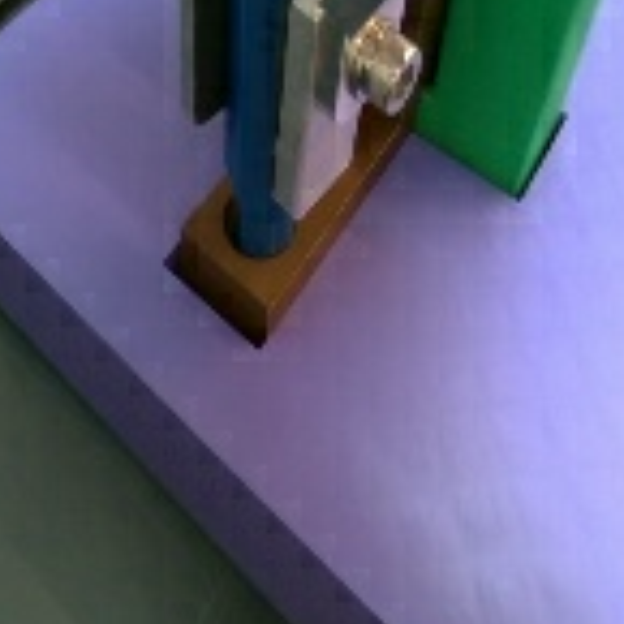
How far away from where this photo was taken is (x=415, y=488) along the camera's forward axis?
0.160 meters

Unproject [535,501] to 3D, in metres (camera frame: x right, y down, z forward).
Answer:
(0.049, 0.032, 0.160)

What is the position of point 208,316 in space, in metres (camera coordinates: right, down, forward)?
(-0.027, 0.001, 0.175)

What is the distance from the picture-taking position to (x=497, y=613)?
14.9 centimetres

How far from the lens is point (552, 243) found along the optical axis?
0.632ft

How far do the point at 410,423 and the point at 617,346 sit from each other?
0.183ft

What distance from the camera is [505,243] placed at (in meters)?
0.192

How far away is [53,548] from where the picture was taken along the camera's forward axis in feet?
0.653

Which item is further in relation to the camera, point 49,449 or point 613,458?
point 49,449

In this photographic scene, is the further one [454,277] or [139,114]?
[139,114]

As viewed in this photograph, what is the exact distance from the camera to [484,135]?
0.635ft

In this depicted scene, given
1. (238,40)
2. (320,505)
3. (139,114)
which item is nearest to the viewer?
(238,40)

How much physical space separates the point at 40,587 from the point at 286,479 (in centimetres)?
8.9

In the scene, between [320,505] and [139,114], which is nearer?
[320,505]

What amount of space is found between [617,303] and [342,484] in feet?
0.270

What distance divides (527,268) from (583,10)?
50mm

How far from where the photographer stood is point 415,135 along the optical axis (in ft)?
0.682

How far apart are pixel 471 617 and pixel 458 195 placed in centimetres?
8.8

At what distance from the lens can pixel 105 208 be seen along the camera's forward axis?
0.619 ft

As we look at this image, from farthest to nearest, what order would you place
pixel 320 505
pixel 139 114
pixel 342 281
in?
pixel 139 114 → pixel 342 281 → pixel 320 505

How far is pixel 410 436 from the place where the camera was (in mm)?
165

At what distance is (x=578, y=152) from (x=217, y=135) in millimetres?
107

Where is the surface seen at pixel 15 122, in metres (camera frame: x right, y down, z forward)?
(-0.094, -0.045, 0.201)
